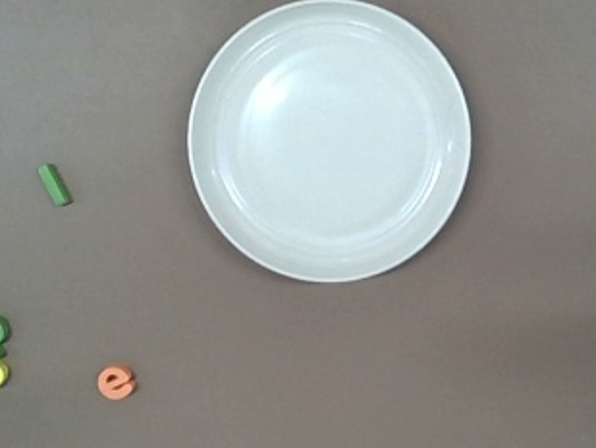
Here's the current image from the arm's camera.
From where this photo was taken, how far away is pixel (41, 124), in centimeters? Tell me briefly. Seen from the camera, pixel (41, 124) lies at a depth of 56.5 cm.
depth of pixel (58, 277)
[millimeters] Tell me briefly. Looking through the camera, pixel (58, 277) is about 581 mm away.
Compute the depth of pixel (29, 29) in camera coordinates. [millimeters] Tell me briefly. The range from the camera to pixel (29, 29) is 555 mm.
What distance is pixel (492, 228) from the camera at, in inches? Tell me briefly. The distance between the lens and pixel (492, 228) is 21.5 in.
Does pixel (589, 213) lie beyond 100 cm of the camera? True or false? false
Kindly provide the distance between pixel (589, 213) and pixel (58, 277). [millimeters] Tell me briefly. The distance of pixel (589, 213) from pixel (58, 277) is about 402 mm.
